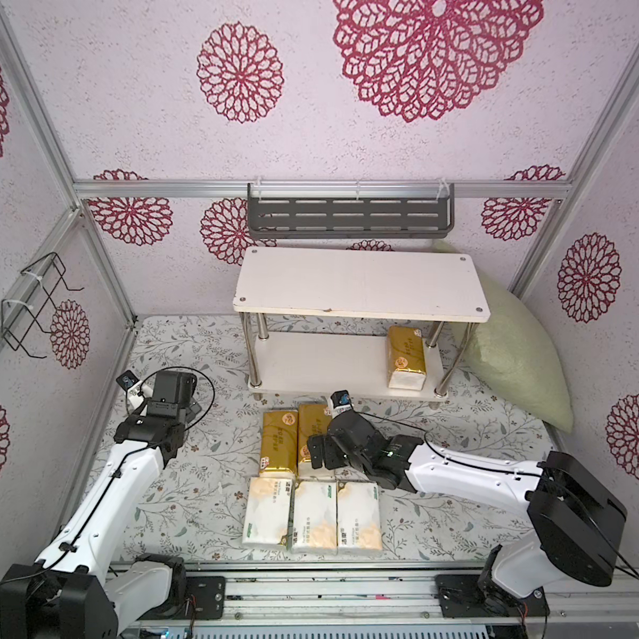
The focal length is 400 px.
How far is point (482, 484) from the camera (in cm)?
52.1
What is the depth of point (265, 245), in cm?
109.5
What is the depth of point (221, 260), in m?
1.13
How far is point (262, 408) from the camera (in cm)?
103.3
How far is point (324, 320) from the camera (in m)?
1.24
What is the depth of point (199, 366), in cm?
112.2
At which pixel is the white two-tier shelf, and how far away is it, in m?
(445, 285), 0.813 m
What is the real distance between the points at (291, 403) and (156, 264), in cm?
55.4
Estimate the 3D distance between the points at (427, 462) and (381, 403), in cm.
46.9
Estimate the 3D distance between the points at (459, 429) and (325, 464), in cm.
41.6
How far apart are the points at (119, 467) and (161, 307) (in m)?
0.83
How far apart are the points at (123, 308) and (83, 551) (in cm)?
93.3
